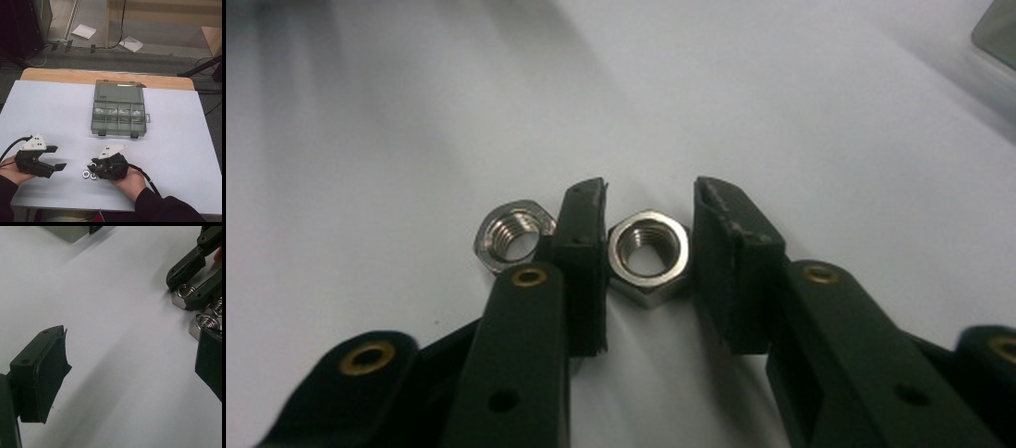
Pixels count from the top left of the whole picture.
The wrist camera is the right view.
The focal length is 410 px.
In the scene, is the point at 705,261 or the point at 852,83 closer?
the point at 705,261

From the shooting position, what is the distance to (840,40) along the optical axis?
13.9 centimetres

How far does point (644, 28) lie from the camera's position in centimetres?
15.5

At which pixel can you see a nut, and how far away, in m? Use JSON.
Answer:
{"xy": [648, 255], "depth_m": 0.103}

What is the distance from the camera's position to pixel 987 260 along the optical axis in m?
0.099

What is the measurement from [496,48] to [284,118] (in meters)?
0.089

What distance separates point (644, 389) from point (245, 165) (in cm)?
16.8

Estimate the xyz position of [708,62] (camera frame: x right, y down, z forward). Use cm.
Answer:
(3.1, -5.7, 14.2)

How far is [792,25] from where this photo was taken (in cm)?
14.6

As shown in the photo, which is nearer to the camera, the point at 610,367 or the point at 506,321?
the point at 506,321

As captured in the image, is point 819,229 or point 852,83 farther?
point 852,83

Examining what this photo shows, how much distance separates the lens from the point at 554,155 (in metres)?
0.132

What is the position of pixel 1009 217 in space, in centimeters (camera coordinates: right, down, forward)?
(9.9, -0.2, 10.3)

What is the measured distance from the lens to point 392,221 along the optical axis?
0.129m

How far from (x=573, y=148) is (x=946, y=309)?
0.109m

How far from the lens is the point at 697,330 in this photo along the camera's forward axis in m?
0.101

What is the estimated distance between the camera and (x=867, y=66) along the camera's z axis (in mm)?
132

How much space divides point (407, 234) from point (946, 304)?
148 millimetres
